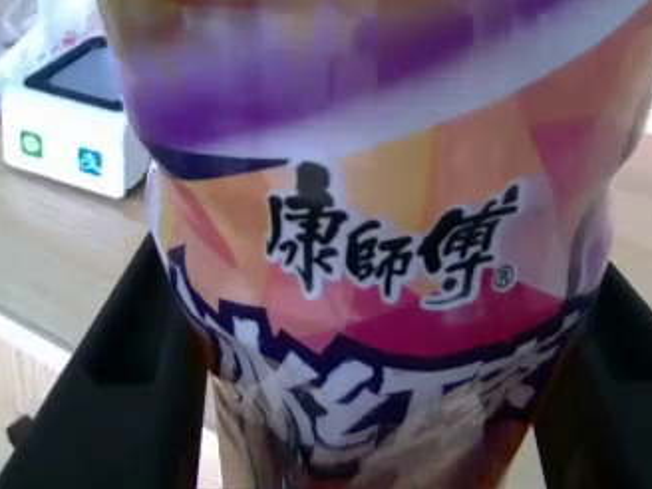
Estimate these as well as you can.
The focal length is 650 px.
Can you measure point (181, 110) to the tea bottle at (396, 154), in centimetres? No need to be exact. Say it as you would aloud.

two centimetres

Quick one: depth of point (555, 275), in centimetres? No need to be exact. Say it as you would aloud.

seven centimetres

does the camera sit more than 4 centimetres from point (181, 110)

yep

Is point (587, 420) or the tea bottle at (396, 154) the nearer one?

the tea bottle at (396, 154)

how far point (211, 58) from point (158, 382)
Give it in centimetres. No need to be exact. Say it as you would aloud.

four centimetres

